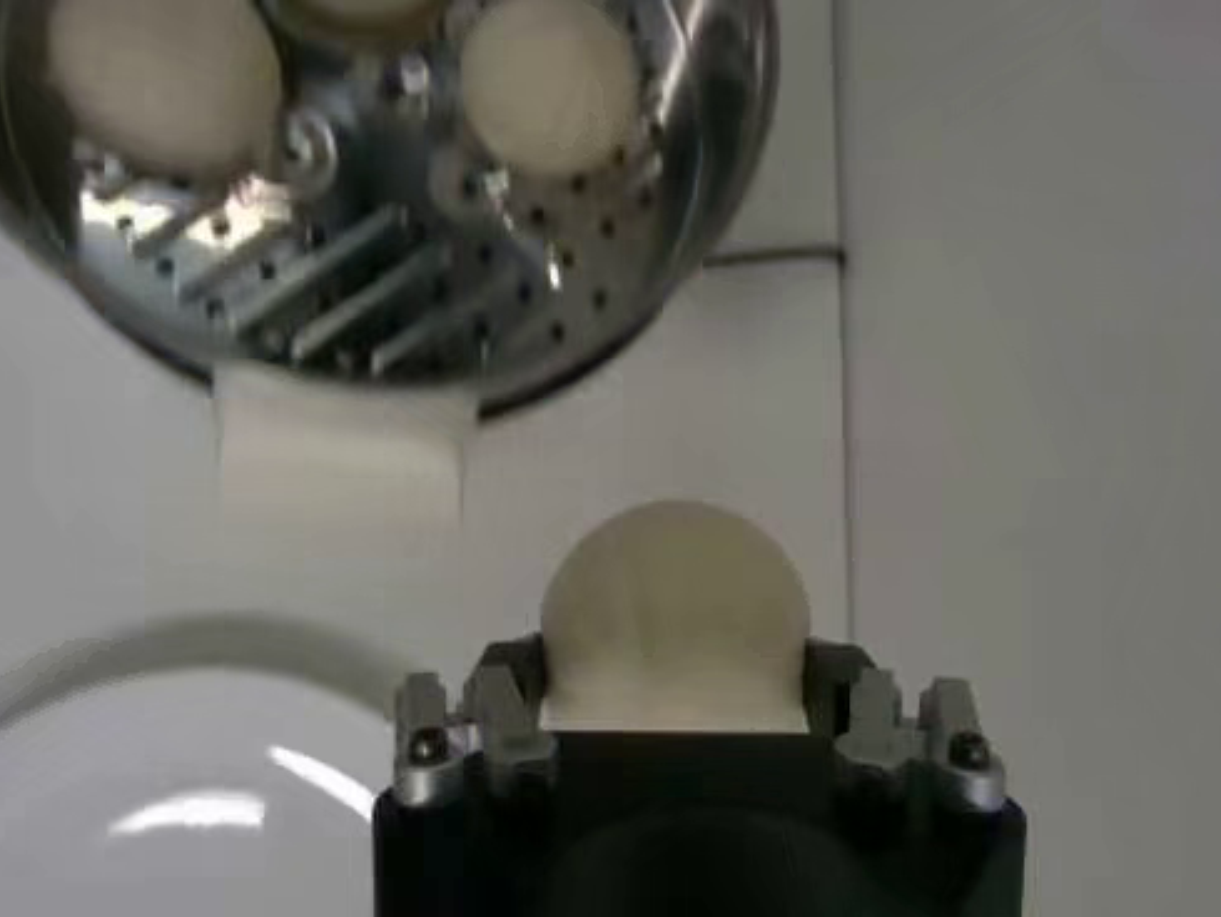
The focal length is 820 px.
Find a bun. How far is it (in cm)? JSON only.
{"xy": [679, 616], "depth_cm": 22.3}
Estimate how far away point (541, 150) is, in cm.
34.5
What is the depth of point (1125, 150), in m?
0.641
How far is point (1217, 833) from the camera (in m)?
0.588
